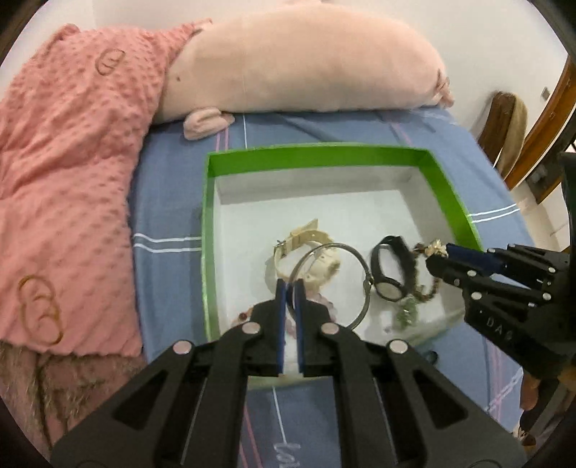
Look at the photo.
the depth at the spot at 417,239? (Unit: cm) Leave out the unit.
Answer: 25.5
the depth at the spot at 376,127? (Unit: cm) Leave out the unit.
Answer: 36.8
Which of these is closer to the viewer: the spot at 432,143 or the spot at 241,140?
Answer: spot at 241,140
